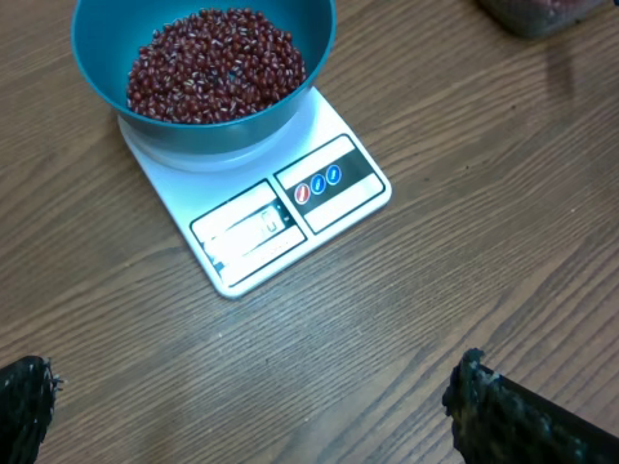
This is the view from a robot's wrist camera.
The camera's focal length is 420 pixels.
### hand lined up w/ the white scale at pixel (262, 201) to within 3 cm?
No

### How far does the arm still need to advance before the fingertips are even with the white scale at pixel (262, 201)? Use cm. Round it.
22 cm

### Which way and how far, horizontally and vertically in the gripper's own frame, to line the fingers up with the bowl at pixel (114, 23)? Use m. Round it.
Left: 0.10 m, then up: 0.08 m

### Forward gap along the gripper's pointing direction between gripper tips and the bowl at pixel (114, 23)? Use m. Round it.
0.26 m

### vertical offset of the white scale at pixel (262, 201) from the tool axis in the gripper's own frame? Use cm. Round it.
Down: 4 cm

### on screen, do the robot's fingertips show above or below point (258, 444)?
Above

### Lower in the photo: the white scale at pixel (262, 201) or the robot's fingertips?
The robot's fingertips

